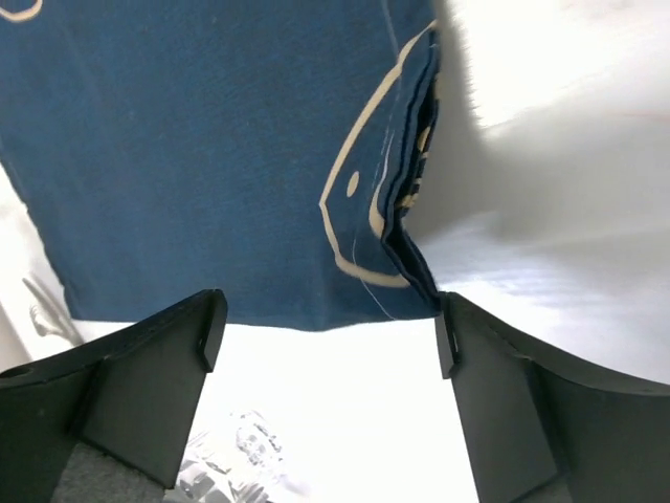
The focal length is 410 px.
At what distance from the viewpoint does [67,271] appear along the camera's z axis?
41.4 cm

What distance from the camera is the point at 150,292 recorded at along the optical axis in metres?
0.33

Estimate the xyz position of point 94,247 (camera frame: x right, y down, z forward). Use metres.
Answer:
(-0.221, -0.001, 0.361)

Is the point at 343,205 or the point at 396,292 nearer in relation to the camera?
the point at 396,292

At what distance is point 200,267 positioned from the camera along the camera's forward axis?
28.1 cm

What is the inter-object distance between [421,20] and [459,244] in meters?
0.09

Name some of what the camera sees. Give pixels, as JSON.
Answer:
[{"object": "glass", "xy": [225, 466]}]

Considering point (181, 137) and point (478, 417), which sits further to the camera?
point (181, 137)

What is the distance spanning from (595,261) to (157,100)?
24.6 centimetres

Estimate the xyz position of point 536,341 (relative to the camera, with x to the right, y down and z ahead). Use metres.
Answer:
(0.046, 0.022, 0.097)

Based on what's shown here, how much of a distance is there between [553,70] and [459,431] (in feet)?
0.56

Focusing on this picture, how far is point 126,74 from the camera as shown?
0.838 feet

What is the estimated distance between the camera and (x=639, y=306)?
146 millimetres

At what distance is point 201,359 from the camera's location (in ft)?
0.44

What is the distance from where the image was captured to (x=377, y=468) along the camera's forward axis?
0.26 meters

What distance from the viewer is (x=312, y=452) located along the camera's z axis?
0.29m

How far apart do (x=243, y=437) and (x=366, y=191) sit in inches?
10.06

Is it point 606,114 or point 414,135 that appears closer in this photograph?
point 606,114
